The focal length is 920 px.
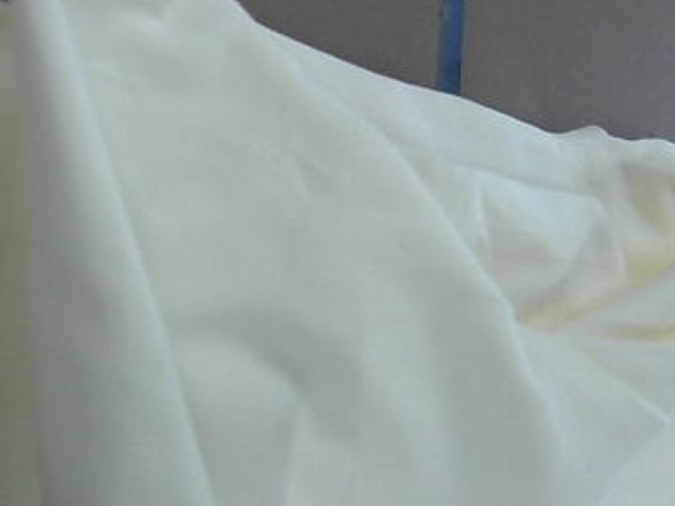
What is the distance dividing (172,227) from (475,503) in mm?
109

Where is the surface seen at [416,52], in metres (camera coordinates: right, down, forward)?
(0.022, -0.055, 0.249)

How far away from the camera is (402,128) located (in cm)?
23.5

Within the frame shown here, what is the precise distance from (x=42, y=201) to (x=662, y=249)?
0.701ft

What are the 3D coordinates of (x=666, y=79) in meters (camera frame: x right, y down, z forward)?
(0.124, -0.066, 0.349)

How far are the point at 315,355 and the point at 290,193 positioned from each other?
0.119 ft

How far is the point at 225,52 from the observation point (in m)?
0.192

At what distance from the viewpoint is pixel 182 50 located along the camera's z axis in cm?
18.6

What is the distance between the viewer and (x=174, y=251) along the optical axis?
0.601 ft

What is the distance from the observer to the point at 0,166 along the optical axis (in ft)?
0.527

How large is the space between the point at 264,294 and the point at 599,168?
144 millimetres

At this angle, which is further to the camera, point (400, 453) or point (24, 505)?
point (400, 453)

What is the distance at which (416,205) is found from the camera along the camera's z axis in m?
0.222

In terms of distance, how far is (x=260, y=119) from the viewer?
19.7 centimetres

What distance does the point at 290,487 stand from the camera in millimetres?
202

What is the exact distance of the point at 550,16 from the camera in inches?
11.65

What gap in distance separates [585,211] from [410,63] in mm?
75

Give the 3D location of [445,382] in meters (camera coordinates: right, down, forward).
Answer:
(0.026, 0.032, 0.230)

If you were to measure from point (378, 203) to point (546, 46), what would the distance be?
11.0 centimetres

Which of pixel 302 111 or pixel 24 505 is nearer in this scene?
pixel 24 505
